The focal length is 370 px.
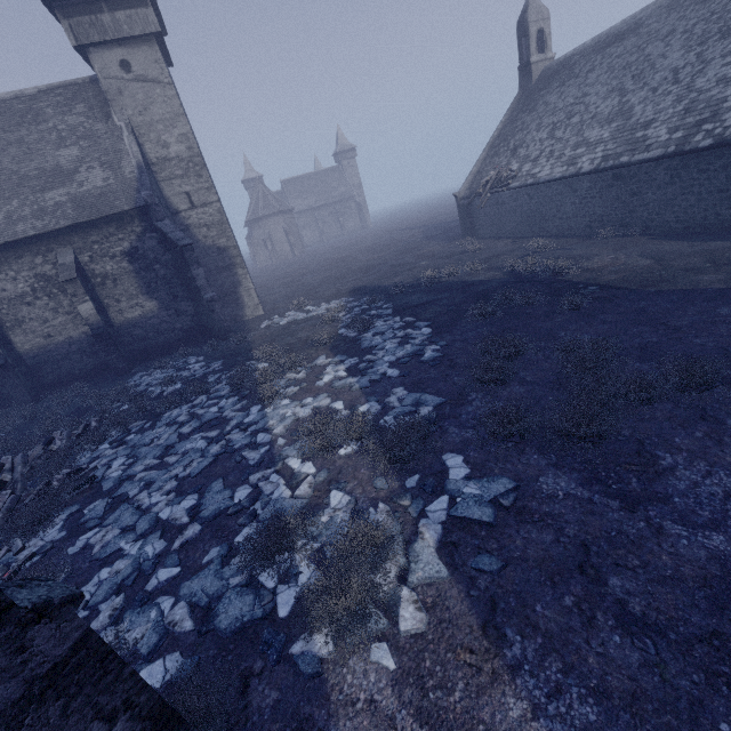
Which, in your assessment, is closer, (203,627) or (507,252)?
(203,627)

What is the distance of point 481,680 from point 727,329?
819cm

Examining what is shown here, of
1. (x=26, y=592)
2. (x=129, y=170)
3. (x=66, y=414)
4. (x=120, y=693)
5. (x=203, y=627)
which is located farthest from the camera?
(x=129, y=170)

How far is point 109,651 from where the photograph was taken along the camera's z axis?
2762 mm

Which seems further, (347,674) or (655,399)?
(655,399)

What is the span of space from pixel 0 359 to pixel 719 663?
77.0ft

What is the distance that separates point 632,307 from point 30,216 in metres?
23.1

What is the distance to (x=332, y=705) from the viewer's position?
3461mm

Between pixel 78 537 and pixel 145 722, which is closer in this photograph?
pixel 145 722

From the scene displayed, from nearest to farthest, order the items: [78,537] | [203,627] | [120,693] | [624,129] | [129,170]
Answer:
1. [120,693]
2. [203,627]
3. [78,537]
4. [624,129]
5. [129,170]

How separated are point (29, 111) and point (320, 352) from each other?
61.4 ft

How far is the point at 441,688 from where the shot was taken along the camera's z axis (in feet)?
11.0

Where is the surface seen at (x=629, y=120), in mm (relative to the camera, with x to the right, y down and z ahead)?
(11338, -10505, 15672)

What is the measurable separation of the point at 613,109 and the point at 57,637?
23.9m

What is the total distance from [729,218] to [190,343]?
76.0ft

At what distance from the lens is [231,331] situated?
18.8m

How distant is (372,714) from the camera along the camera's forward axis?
10.9ft

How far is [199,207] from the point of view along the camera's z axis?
1966cm

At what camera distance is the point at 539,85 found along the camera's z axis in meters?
23.5

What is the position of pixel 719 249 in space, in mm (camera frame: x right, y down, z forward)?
(11009, -3610, 11383)

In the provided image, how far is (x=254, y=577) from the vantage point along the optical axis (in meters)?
4.62

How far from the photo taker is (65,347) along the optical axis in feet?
58.4

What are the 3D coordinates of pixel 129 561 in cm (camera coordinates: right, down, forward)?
(-377, 313, 584)
